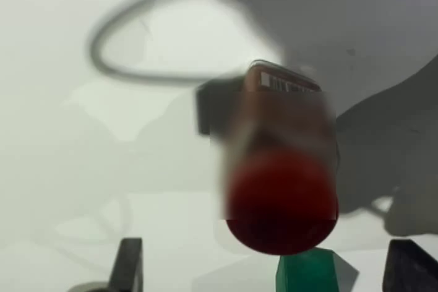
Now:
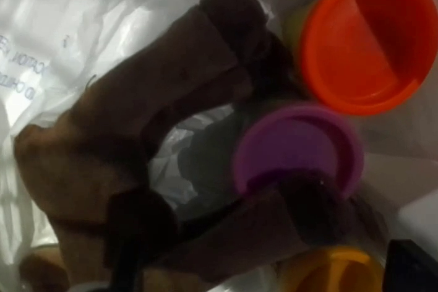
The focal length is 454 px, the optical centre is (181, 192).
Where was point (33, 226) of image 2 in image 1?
out of view
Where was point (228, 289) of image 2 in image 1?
out of view
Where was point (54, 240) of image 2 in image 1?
out of view
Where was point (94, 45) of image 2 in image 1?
out of view
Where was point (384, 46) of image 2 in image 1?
out of view
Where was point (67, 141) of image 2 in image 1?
out of view
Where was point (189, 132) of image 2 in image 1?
out of view
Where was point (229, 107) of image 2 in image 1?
out of view
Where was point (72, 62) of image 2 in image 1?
out of view
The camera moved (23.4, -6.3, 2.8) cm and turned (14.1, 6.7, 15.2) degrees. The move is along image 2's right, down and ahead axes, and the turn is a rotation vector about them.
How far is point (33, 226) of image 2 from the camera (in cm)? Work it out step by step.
In image 1: out of view, so can't triangulate
Depth by eye: about 22.5 cm
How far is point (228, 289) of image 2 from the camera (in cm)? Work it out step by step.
In image 1: out of view, so can't triangulate
Depth by eye: about 25.9 cm
